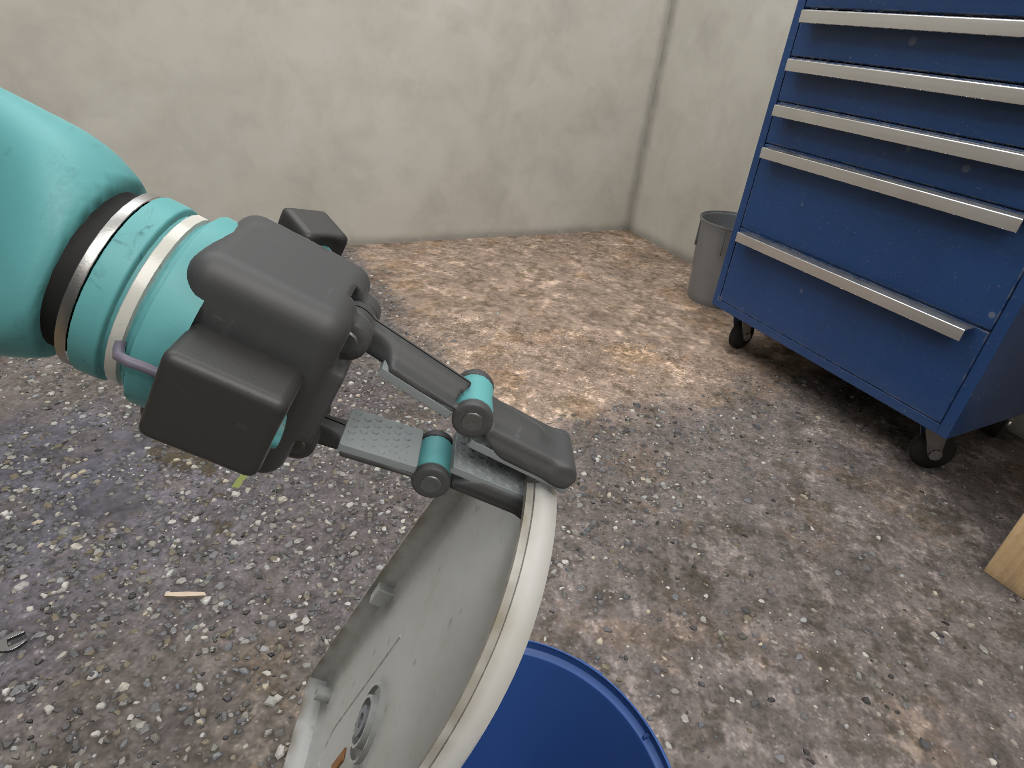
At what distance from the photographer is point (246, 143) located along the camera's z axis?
6.252ft

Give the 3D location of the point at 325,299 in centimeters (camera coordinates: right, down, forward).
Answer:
(-5.8, -2.6, 19.1)

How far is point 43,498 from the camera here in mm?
1015

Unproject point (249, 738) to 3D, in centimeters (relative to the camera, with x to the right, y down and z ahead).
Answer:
(-31.0, 41.9, 72.3)

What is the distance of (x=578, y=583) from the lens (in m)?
0.97

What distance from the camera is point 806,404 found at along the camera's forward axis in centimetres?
153.7

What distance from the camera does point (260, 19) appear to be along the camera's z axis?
1.76 meters

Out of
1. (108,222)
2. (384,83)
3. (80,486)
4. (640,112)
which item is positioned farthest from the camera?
(640,112)

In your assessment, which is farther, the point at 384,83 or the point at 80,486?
the point at 384,83

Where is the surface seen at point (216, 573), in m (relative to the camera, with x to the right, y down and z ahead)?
(-0.445, 0.286, 0.921)

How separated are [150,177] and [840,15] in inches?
73.08

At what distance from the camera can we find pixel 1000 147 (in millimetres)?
1060

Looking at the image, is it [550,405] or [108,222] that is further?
[550,405]

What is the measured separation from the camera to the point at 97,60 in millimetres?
1651

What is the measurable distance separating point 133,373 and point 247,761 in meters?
0.70

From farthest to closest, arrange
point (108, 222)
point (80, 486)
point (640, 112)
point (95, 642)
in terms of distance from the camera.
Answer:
point (640, 112) → point (80, 486) → point (95, 642) → point (108, 222)

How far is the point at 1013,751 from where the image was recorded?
31.54 inches

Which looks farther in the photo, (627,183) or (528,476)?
(627,183)

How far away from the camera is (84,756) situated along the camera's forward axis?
27.14 inches

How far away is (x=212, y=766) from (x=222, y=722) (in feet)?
0.17

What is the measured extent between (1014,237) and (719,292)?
2.282 ft

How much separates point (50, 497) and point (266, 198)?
1273 mm
